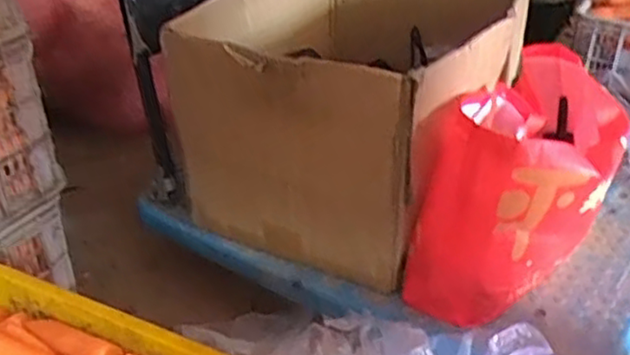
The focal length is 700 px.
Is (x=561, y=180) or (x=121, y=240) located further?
(x=121, y=240)

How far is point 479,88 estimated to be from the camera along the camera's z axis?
3.441 ft

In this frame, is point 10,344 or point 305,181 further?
point 305,181

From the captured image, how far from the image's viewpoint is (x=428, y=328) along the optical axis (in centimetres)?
96.4

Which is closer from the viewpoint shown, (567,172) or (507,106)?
(567,172)

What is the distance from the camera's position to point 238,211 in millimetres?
1265

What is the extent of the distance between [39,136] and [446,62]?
0.663m

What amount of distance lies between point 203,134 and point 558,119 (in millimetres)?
580

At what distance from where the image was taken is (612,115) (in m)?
0.994

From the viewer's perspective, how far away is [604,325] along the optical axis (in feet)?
3.145

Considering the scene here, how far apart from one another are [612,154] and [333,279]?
45.3 cm

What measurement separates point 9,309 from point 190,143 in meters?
0.390

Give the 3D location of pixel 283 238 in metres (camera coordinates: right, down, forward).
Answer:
(-0.052, 0.099, 1.137)

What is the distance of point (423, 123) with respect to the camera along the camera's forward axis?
896mm

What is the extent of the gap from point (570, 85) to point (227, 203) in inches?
24.21

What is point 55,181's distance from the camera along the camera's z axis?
118.5cm

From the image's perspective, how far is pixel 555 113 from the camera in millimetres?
1134

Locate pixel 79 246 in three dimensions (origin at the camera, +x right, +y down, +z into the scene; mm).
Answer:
(-488, 144, 1434)

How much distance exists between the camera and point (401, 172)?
920mm

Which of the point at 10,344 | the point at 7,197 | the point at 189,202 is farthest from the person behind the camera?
the point at 189,202

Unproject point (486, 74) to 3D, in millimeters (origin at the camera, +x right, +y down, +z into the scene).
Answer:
(254, -153, 1037)

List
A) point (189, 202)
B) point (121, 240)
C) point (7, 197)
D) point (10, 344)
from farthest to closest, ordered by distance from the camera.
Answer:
point (121, 240) > point (189, 202) > point (7, 197) > point (10, 344)

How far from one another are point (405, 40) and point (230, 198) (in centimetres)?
50.2
